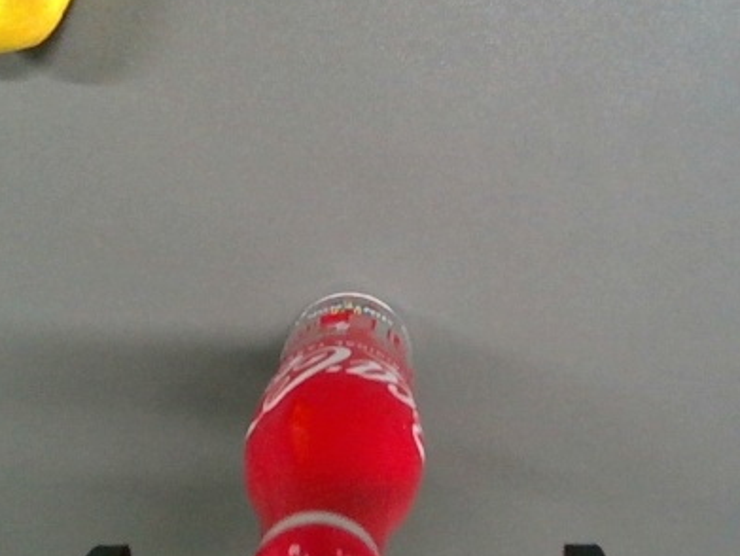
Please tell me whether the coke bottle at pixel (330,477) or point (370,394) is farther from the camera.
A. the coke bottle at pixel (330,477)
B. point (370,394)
B
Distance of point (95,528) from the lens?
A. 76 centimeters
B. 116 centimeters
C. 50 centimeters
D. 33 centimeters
D
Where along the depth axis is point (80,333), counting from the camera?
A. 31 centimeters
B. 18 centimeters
A
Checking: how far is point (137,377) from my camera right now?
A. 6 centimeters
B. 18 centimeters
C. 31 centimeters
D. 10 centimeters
C
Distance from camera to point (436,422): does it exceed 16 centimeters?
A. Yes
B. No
A
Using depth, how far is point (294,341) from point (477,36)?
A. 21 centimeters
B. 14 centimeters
B
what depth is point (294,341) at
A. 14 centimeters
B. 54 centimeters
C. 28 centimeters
C
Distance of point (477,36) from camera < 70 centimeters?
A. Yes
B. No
A
